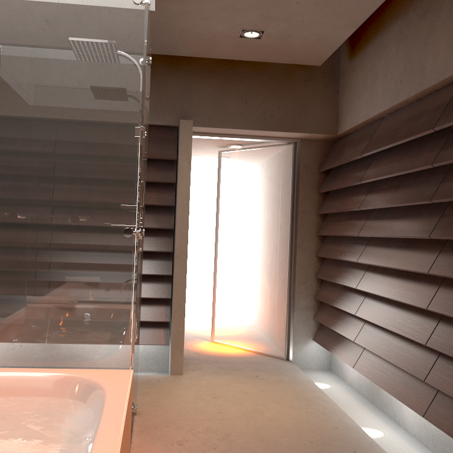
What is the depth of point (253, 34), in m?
3.58
